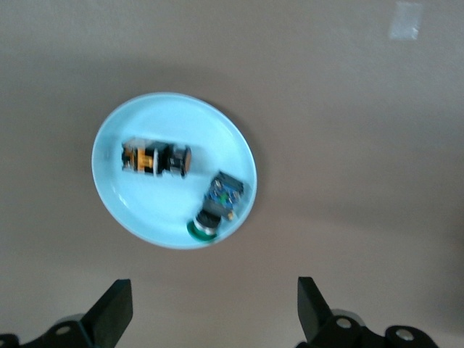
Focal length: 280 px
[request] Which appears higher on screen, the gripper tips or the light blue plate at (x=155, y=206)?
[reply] the light blue plate at (x=155, y=206)
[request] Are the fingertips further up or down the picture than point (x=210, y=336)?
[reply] up
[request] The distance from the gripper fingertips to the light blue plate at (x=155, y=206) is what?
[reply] approx 8.1in
